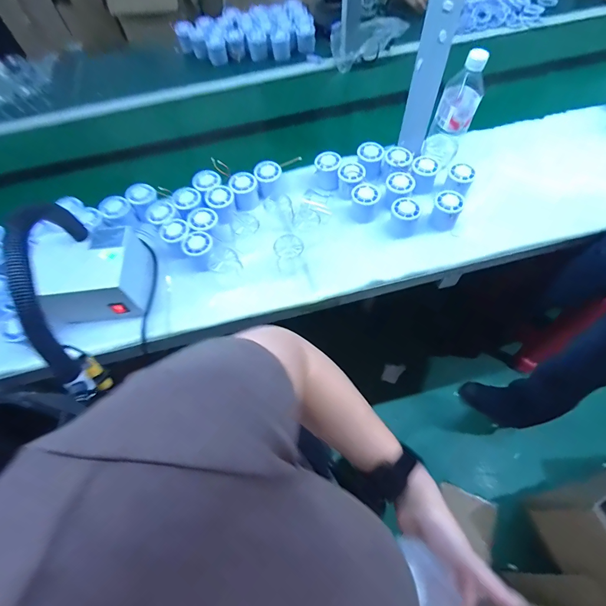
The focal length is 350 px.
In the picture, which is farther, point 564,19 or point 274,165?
point 564,19

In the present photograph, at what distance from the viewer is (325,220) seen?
71.7 centimetres

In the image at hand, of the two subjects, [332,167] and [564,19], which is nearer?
[332,167]

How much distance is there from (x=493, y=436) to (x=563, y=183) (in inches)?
32.86

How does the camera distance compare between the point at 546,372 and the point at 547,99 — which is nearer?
the point at 546,372

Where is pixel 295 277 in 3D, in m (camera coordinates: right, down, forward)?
(-0.020, -0.064, 0.880)

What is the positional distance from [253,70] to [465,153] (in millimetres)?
733

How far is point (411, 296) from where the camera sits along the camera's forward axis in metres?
1.250

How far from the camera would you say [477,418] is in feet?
4.049

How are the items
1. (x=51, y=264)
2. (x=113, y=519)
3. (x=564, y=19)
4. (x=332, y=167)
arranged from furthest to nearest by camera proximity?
1. (x=564, y=19)
2. (x=332, y=167)
3. (x=51, y=264)
4. (x=113, y=519)

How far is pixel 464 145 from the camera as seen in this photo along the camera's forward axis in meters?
0.913

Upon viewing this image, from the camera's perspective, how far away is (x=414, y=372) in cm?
132.3

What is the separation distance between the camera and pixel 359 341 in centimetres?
127.2

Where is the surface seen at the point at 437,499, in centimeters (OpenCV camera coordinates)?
(12.5, 18.3, 32.1)

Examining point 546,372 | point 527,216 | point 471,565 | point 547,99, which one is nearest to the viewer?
point 471,565

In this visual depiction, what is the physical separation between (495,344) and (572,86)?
113.2 cm

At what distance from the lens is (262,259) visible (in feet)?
2.631

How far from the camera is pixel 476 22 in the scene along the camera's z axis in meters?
1.078

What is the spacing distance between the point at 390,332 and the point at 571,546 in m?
0.735

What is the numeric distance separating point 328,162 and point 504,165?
20.39 inches

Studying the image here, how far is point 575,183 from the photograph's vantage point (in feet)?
2.891

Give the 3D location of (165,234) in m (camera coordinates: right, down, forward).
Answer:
(-0.271, -0.136, 0.682)

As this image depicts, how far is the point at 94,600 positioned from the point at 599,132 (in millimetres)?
1150
